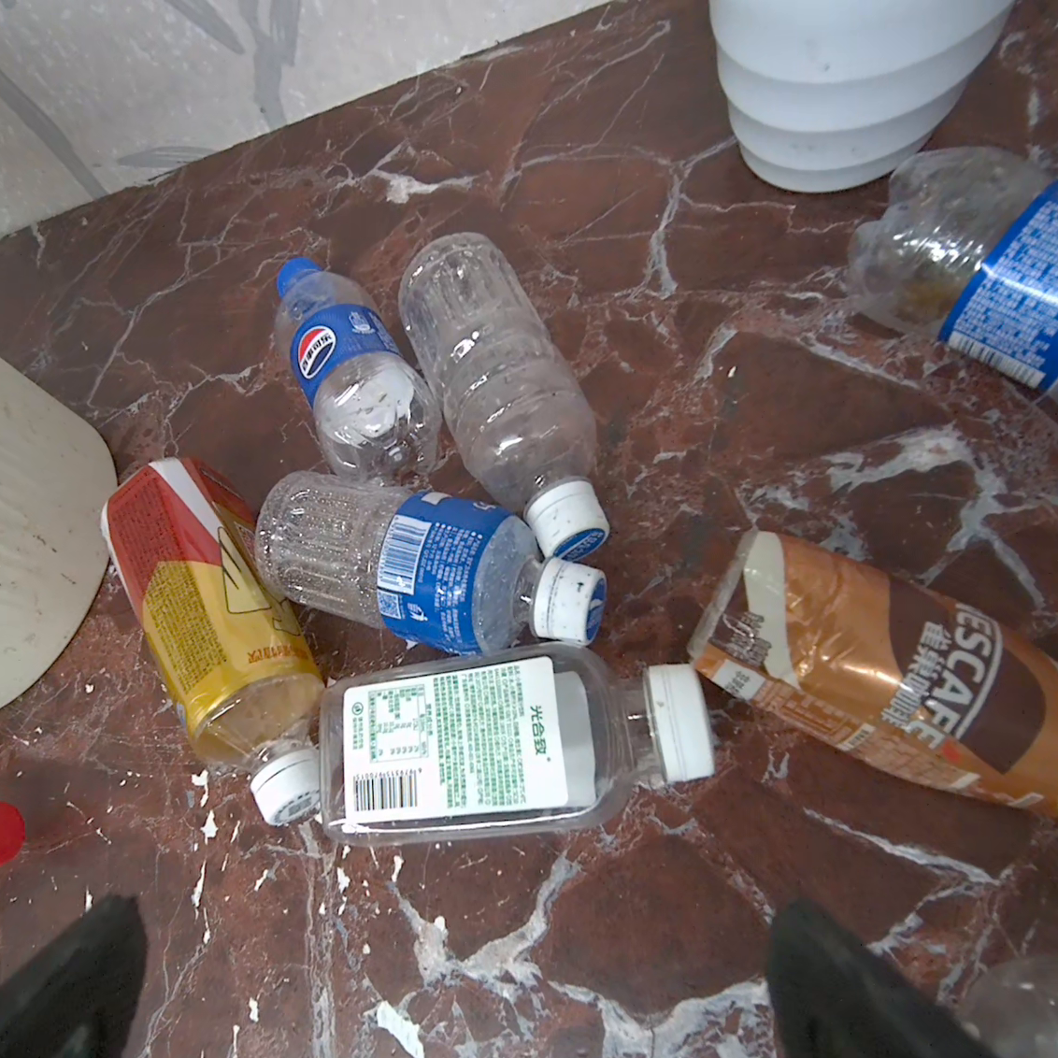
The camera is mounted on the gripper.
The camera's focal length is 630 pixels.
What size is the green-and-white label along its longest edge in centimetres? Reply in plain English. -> Measured along its longest side, the green-and-white label is about 9.1 cm.
